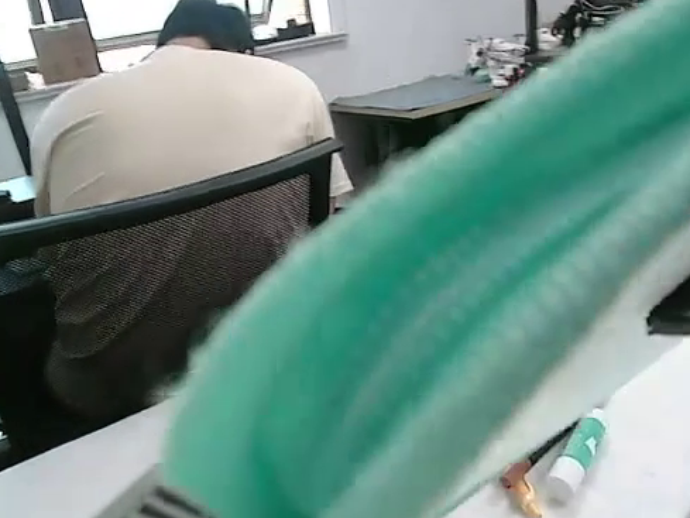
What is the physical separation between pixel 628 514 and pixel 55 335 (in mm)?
639

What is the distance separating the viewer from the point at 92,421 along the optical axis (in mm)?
819

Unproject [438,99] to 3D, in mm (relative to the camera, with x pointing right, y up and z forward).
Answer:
(289, 495, 1981)

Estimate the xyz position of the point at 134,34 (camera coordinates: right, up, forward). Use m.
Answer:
(-0.792, 0.844, 2.411)

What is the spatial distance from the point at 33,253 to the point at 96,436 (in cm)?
20.3

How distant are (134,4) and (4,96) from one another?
1095mm

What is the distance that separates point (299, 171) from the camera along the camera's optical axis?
767 millimetres

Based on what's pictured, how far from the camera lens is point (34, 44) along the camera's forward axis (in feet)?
6.562

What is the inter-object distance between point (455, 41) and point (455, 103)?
1.157 metres

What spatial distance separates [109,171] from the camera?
84.7cm

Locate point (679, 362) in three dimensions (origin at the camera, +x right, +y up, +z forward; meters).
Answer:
(0.267, -0.082, 0.510)

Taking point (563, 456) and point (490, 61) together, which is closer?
point (563, 456)

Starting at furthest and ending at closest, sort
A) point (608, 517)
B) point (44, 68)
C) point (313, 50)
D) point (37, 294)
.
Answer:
1. point (313, 50)
2. point (44, 68)
3. point (37, 294)
4. point (608, 517)

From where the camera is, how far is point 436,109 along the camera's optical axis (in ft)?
6.307

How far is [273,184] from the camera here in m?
0.750

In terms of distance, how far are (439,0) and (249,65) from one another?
2175 millimetres

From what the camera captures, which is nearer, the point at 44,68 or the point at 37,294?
the point at 37,294

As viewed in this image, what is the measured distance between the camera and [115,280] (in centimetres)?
72.7

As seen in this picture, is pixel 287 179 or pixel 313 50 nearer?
pixel 287 179

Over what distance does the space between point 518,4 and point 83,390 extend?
2811 mm

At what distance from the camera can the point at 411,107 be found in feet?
6.369

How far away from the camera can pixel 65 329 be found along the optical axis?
0.754 m

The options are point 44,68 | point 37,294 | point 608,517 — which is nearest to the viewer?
point 608,517
